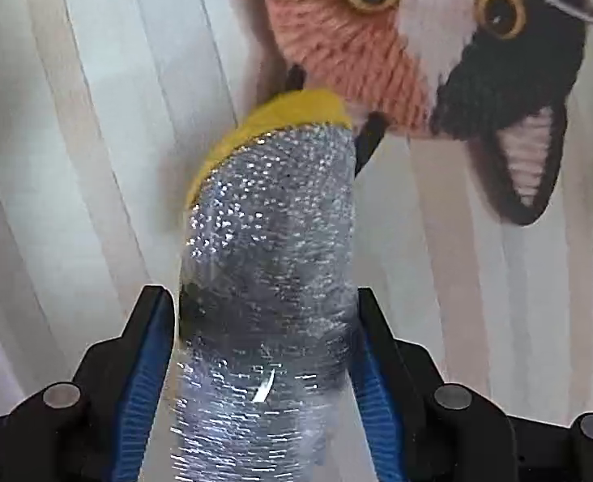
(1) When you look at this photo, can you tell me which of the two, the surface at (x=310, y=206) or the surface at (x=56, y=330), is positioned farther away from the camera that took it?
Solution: the surface at (x=56, y=330)
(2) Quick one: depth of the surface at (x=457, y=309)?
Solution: 13.5 centimetres
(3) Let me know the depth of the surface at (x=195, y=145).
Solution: 11.9 centimetres
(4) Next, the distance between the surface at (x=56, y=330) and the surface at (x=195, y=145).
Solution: 7.0 centimetres
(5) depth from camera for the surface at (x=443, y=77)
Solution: 11.8 centimetres
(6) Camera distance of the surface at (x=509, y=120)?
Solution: 12.2 centimetres
